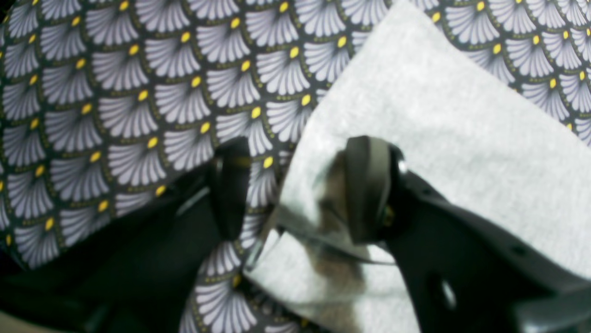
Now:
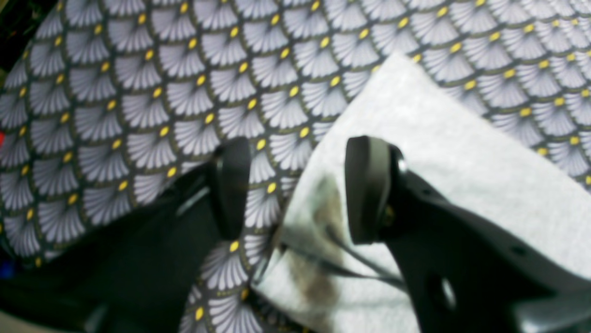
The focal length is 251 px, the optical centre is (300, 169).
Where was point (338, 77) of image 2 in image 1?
[345, 37]
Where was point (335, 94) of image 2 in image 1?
[342, 56]
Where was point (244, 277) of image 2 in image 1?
[236, 262]
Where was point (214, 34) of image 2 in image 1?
out of view
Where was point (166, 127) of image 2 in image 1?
[145, 91]
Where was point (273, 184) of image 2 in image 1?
[270, 158]
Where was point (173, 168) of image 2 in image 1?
[155, 138]
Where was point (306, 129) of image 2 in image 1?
[309, 96]
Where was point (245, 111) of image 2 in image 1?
[238, 73]
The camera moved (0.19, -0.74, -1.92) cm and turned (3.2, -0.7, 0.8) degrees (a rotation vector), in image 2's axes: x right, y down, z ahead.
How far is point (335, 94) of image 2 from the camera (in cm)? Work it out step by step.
In image 1: (342, 56)
Lens distortion: small
With the camera's turn undone = (342, 56) rotated by (-3.2, 0.7, -0.8) degrees = (343, 72)
Shift in y = 72 - 94 = -22 px
Pixels from centre = 72 - 169 = -97 px
Depth = (focal length × move down - pixels from centre × move ahead) / shift = (251 × (-0.74) - (-97) × (-1.92)) / (-22) = (-185.74 - 186.24) / (-22) = -371.98 / (-22) = 16.9 cm
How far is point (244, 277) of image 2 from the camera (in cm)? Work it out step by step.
In image 1: (236, 262)
Lens distortion: small
With the camera's turn undone = (236, 262) rotated by (-3.2, 0.7, -0.8) degrees = (239, 279)
Shift in x = 239 - 244 = -5 px, too small to triangulate
Depth by eye ≈ 14.1 cm
